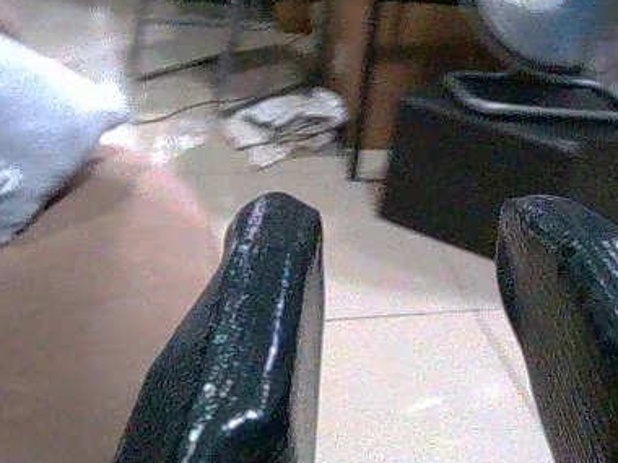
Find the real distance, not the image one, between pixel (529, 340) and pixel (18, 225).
70.1 centimeters

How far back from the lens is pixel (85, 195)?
78.8 centimeters

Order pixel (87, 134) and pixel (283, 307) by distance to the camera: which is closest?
Pixel (283, 307)

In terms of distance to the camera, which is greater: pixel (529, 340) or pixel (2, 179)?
Pixel (2, 179)

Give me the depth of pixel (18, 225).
71.0 centimeters

